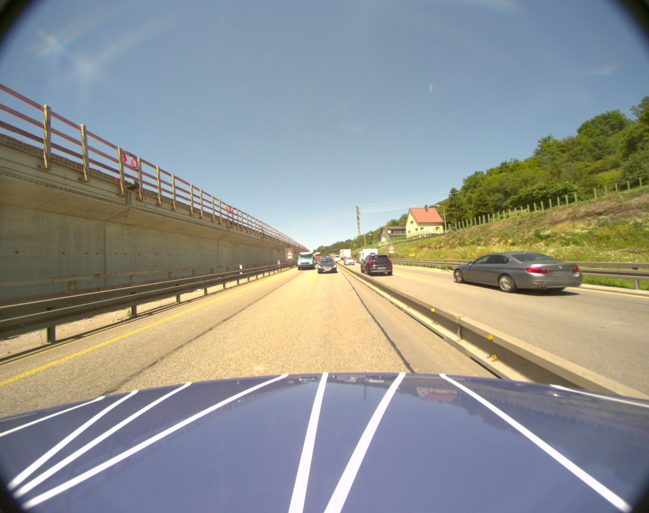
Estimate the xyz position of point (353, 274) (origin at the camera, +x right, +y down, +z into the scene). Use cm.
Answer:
(211, 122, 1751)

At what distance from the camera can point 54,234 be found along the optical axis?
25.7ft

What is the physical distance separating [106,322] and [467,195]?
78.0m

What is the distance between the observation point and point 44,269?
7.53m

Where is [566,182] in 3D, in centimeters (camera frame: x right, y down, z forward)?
(3155, -1001, 2980)

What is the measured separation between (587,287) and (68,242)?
1634 centimetres

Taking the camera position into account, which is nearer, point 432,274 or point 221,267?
point 432,274

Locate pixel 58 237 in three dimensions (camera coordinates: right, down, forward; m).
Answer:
(-9.36, -0.77, 7.98)

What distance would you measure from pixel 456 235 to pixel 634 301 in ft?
91.5

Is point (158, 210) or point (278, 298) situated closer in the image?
point (278, 298)

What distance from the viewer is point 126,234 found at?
35.1ft

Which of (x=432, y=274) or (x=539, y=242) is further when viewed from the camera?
(x=539, y=242)

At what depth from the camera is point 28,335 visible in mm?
4134

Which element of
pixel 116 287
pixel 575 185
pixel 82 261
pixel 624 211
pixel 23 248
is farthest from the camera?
pixel 575 185

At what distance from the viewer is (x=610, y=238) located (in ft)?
49.5

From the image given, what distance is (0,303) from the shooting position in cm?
647

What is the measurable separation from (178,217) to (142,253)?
270 centimetres

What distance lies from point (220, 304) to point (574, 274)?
36.9ft

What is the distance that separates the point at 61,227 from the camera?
8.07m

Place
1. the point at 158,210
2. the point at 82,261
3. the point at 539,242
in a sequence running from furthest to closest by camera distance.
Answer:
the point at 539,242
the point at 158,210
the point at 82,261

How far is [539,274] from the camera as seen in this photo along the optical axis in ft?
22.5

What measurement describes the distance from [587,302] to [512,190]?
63774mm

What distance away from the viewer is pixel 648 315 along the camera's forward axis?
5.38 m
